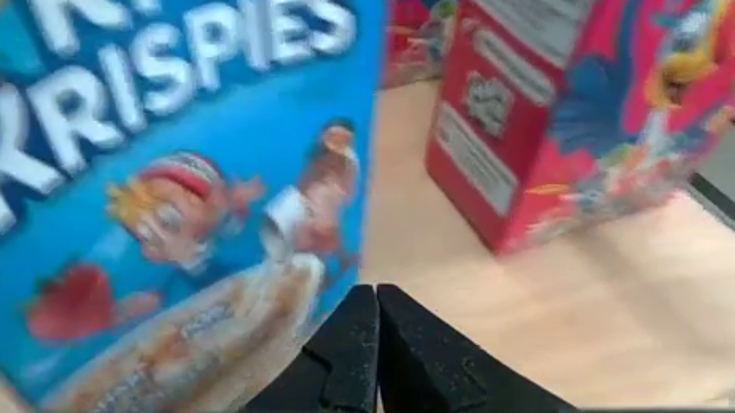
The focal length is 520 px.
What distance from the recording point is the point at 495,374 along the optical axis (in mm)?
68

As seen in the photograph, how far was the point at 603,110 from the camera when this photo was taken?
12.2 cm

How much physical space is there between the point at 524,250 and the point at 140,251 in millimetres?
114

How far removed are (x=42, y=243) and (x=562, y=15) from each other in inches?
3.90

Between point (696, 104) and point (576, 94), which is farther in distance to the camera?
point (696, 104)

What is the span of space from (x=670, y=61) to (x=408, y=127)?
8.9cm

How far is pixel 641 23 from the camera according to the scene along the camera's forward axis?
107 millimetres

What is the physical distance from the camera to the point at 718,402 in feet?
0.42

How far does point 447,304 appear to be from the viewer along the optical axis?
0.14m

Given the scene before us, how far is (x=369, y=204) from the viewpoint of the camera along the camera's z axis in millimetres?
161

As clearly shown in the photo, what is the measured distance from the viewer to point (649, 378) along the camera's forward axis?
0.13 metres

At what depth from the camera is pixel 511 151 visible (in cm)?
13.1

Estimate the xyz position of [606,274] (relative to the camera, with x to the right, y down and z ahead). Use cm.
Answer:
(6.8, 1.9, 15.1)

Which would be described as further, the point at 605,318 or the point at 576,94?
the point at 605,318

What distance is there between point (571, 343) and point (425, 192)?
6.2 cm

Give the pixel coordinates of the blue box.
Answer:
(131, 153)

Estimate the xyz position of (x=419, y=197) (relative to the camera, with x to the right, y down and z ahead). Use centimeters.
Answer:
(1.6, -0.3, 16.6)

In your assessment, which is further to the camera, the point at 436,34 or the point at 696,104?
the point at 436,34
